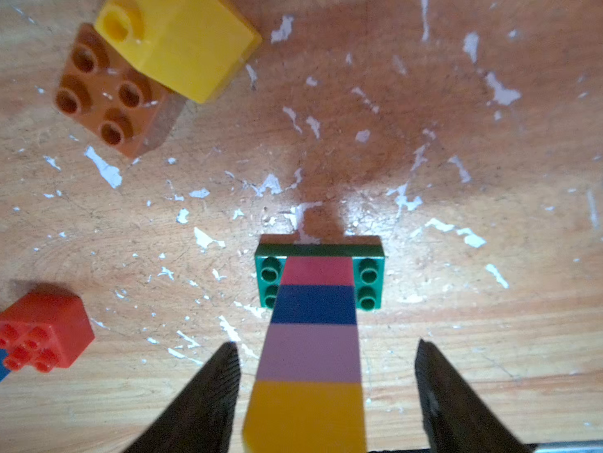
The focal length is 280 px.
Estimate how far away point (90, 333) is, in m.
0.168
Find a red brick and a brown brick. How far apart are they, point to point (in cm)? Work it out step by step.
Red brick: pixel (41, 331), depth ≈ 14.5 cm
Brown brick: pixel (109, 92), depth ≈ 9.6 cm
Gap in the image plane ≈ 12.4 cm
Depth gap = 14.5 − 9.6 = 4.9 cm
Straight-line distance = √(gap in the image plane² + depth gap²) = √(12.4² + 4.9²) = 13.3 cm
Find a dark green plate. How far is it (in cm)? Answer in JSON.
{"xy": [369, 284], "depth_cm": 13.7}
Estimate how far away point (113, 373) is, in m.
0.184
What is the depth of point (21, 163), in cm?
12.9
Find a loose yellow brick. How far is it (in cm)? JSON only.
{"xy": [177, 28], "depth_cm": 8.2}
